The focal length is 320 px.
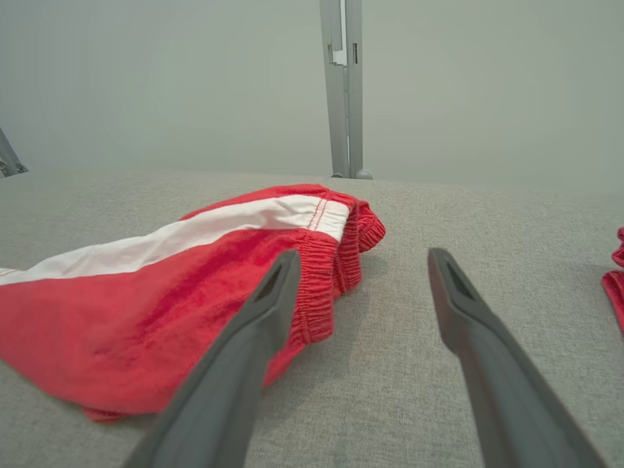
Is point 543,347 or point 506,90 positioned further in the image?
point 506,90

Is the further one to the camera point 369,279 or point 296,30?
point 296,30

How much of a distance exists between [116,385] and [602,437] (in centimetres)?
25.1

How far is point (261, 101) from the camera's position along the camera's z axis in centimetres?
70.8

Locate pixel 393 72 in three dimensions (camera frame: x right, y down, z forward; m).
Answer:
(0.160, -0.318, 0.607)

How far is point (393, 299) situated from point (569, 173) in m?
0.632

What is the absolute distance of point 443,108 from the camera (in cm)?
61.4

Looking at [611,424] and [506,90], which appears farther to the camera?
[506,90]

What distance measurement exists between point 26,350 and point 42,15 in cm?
87.8

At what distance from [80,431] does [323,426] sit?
0.135 metres

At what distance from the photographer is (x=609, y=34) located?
0.465 metres

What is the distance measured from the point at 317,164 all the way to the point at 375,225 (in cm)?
54.4

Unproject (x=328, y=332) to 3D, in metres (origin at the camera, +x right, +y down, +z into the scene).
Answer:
(0.009, 0.053, 0.173)

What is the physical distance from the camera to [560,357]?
7.09 inches

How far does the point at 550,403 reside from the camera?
0.181 feet

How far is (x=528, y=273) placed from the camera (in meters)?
0.240

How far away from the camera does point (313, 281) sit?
0.544 feet

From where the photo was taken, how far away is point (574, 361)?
17.6cm

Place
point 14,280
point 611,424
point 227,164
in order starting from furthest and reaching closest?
point 227,164 → point 14,280 → point 611,424

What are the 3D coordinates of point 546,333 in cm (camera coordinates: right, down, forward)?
(15.6, 6.7, 19.4)

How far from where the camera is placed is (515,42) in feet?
1.698

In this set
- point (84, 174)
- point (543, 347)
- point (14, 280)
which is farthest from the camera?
point (84, 174)

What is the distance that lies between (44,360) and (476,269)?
0.296m
